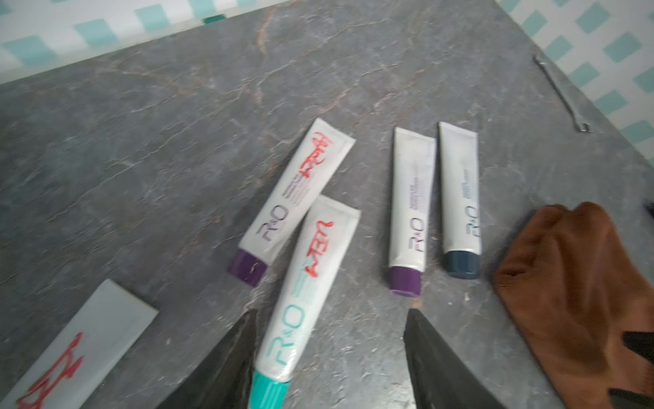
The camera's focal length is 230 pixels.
In the wrist camera image, does the brown cloth at pixel (573, 290) need to be moved right or left to be at the white toothpaste tube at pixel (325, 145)? left
If the purple cap at pixel (403, 276) had to go to where the brown cloth at pixel (573, 290) is, what would the move be in the camera's left/right, up/down and forward/back directions? I need it in centimeters. A rough figure will do. 17 centimeters to the right, 2 centimeters down, 3 centimeters forward
Looking at the frame, which way is the white toothpaste tube from the brown cloth at pixel (573, 290), up or down? up
Would the fingertips undershoot the level of the white toothpaste tube were the gripper moved 30 centimeters forward along its axis? Return a boolean. false
